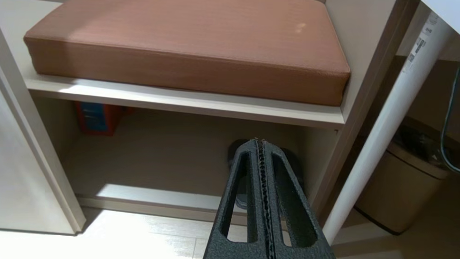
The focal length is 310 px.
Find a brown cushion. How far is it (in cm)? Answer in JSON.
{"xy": [247, 45], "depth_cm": 66.5}
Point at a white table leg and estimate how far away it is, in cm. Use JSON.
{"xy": [435, 33], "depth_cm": 43.6}
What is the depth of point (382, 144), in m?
0.58
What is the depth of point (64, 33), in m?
0.65
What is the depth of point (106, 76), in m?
0.69
